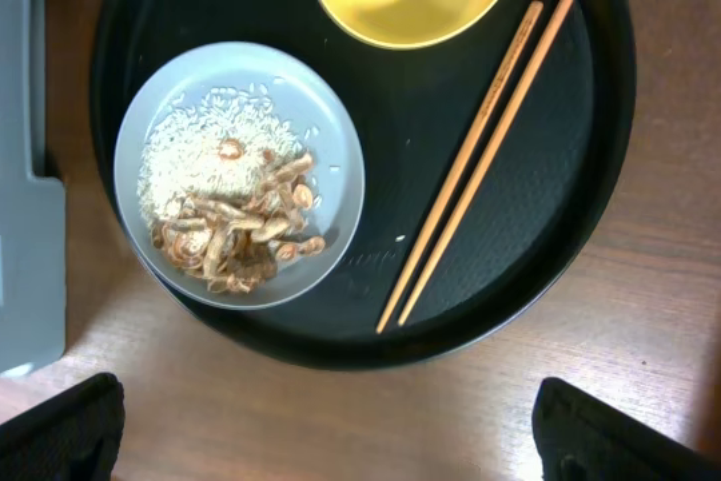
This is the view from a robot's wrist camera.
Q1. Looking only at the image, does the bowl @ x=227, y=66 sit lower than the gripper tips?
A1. No

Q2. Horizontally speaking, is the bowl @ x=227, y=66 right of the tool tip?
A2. No

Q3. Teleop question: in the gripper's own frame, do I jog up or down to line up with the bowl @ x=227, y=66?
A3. Up

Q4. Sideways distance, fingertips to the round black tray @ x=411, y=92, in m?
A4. 0.057 m to the right

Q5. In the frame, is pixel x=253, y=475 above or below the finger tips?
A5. Below

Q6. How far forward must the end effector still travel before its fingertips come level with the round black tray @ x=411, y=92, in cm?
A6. 23.9 cm

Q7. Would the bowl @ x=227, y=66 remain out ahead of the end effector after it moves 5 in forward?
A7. Yes

